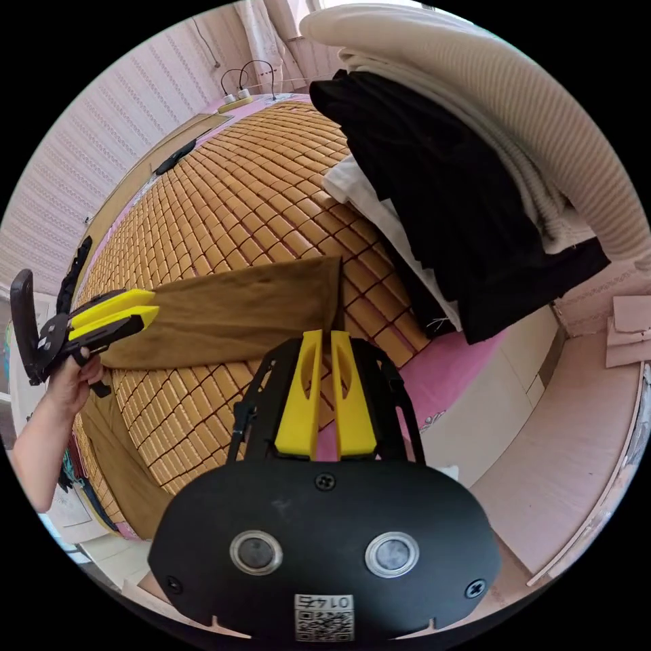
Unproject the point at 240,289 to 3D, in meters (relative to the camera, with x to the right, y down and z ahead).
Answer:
(-0.105, -0.052, 0.215)

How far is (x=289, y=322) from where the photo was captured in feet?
0.666

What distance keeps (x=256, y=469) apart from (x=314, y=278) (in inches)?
7.44

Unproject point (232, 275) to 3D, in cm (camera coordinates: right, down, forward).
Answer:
(-11.7, -7.0, 21.6)

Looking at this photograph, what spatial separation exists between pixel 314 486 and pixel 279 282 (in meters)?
0.201

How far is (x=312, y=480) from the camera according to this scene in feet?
0.143

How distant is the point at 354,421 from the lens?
6.6cm

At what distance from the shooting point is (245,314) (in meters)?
0.211

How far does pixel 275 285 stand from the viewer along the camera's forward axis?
0.209 metres

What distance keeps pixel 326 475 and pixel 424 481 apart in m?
0.029

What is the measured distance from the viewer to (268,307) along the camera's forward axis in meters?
0.209

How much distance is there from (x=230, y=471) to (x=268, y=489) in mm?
13

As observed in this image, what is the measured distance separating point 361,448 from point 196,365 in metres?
0.248

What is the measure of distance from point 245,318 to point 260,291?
36 mm

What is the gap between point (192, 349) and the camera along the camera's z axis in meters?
0.221

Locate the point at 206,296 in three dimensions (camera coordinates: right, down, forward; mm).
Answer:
(-162, -48, 223)

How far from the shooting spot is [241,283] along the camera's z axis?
8.44 inches

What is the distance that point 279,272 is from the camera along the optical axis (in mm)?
208
